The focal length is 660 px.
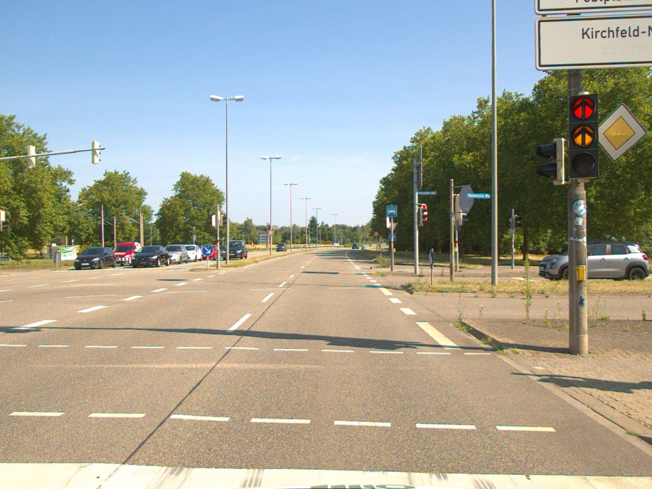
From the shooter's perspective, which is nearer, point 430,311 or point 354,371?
point 354,371

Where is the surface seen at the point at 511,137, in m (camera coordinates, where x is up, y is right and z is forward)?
(7.50, 13.58, 48.16)

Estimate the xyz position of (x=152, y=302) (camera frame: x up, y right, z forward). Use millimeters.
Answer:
(-1422, -4449, 16920)

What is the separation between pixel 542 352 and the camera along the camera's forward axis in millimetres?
9437

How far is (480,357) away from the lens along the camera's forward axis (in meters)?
9.05

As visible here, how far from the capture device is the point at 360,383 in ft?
24.2

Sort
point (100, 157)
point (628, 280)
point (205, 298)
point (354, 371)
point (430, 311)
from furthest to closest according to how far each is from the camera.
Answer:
1. point (100, 157)
2. point (628, 280)
3. point (205, 298)
4. point (430, 311)
5. point (354, 371)

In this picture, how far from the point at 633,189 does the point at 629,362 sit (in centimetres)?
3999

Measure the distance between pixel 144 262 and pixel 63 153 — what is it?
33.3ft

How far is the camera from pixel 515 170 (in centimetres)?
4817

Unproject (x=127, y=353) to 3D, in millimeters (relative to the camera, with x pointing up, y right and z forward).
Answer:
(-1443, -2739, 9108)

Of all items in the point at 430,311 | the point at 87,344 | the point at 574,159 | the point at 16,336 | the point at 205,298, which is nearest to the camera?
the point at 574,159

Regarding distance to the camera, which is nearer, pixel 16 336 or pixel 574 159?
pixel 574 159

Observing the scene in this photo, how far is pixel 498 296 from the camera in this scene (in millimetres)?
19535

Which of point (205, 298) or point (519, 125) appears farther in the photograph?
point (519, 125)

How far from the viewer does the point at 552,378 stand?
7.65 m

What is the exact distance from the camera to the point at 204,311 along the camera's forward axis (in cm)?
1481

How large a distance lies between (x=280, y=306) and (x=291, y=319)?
2.77 meters

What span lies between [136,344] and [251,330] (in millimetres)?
2193

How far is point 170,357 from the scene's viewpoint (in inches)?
344

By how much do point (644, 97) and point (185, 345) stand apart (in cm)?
4276

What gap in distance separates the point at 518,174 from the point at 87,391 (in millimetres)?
44611

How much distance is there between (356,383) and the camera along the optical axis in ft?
24.5
